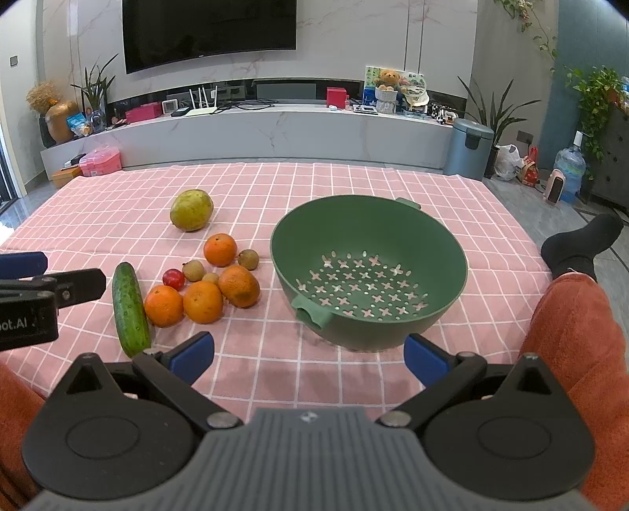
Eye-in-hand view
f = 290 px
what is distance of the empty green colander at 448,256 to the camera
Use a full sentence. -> The empty green colander at 448,256 appears at a camera distance of 28.9 centimeters.
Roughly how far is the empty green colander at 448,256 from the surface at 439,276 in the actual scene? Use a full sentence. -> The empty green colander at 448,256 and the surface at 439,276 are 2.6 centimeters apart.
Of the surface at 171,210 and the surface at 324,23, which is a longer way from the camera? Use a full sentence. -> Depth comparison of the surface at 171,210 and the surface at 324,23: the farther is the surface at 324,23.
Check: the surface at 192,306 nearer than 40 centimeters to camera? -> yes
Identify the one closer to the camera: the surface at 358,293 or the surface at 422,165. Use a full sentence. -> Looking at the surface at 358,293 and the surface at 422,165, what sits nearer the lens is the surface at 358,293.
